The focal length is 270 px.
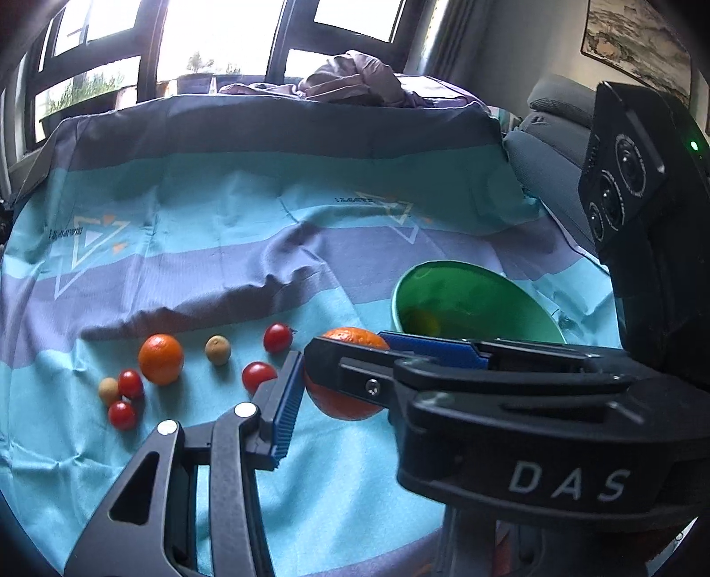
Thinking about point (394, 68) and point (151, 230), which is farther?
point (394, 68)

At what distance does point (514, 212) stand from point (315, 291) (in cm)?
58.9

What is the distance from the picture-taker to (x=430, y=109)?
1.708 feet

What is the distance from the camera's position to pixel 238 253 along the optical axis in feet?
1.149

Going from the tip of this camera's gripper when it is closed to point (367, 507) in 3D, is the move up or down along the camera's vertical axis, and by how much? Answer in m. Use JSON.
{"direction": "down", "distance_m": 0.121}

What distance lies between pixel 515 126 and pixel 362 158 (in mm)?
747

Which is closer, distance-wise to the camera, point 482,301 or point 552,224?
point 482,301

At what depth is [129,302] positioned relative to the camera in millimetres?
226

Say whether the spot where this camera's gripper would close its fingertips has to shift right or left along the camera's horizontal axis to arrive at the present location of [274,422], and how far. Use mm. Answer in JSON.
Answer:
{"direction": "left", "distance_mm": 24}

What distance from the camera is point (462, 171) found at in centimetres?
62.1

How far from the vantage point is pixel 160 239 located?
1.080 feet

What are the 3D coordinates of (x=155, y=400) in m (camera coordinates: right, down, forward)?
(-0.181, 0.099, 0.183)

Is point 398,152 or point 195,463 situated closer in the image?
point 195,463

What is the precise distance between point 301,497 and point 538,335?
296 millimetres

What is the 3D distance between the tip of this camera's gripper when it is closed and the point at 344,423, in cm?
11.6

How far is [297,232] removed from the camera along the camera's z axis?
379mm

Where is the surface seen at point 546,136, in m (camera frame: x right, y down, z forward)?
(0.688, -0.554, 0.682)

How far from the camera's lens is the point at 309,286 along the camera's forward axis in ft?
0.967

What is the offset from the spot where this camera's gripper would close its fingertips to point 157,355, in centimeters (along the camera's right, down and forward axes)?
(-16.4, 1.9, 4.8)

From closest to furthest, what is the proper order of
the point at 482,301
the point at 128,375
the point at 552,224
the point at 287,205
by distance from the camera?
the point at 128,375 → the point at 482,301 → the point at 287,205 → the point at 552,224

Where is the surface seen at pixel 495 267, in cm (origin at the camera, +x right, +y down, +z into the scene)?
(26.9, -4.5, 47.6)

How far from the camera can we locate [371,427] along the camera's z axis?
209mm

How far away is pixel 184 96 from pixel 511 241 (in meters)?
0.828

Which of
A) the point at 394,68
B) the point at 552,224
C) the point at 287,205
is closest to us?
the point at 287,205

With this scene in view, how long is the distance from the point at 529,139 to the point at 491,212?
0.426m

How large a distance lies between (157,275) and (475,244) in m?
0.590

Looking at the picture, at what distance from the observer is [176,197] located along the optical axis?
0.394 m
